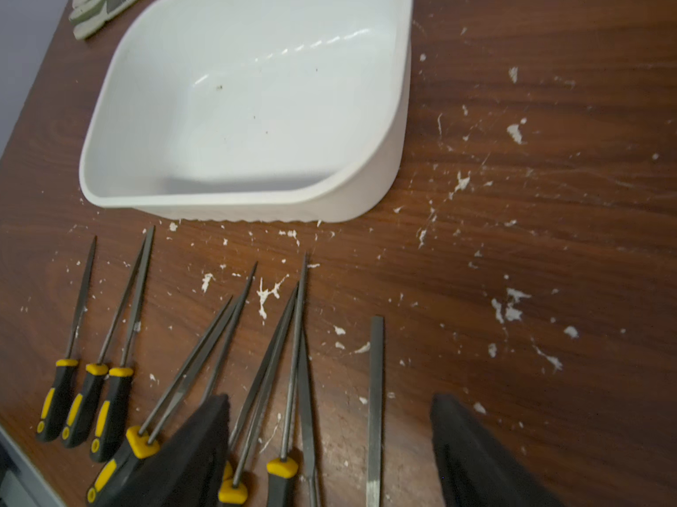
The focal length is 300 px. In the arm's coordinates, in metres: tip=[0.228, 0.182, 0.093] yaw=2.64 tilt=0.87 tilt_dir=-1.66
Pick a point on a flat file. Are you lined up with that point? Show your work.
Flat file: pixel (376, 391)
Where the gripper would land if lowered vertically: (380, 386)
Gap right in the image ≈ -0.003 m
Gap up in the image ≈ -0.003 m
Image right, in the arm's axes = (cos(yaw), sin(yaw)) = (cos(2.64), sin(2.64)) = (-0.877, 0.481)
Image up, in the arm's axes = (-sin(yaw), cos(yaw)) = (-0.481, -0.877)
Move = gap right × image right + gap up × image up = -0.003 × (-0.877, 0.481) + (-0.003) × (-0.481, -0.877) = (0.004, 0.001) m
New position = tip + move = (0.228, 0.182) + (0.004, 0.001) = (0.232, 0.183) m
Length of the move = √(0.004² + 0.001²) = 0.004 m
Lined up (within 0.02 m)? 0.004 < 0.02, so yes
